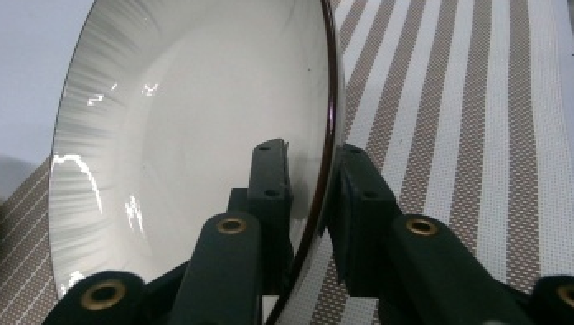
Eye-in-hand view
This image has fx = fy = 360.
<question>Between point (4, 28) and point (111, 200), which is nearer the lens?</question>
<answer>Point (111, 200)</answer>
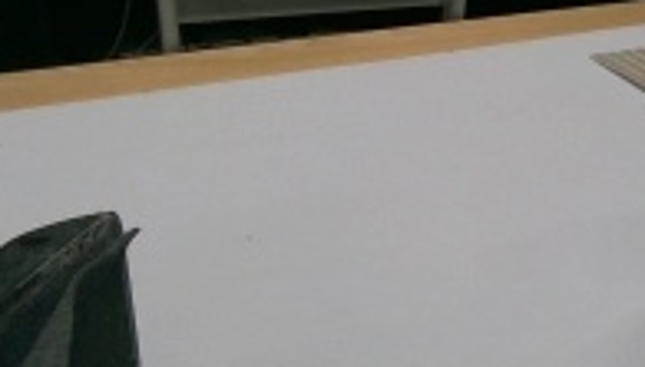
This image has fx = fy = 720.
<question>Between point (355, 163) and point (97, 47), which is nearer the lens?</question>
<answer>Point (355, 163)</answer>
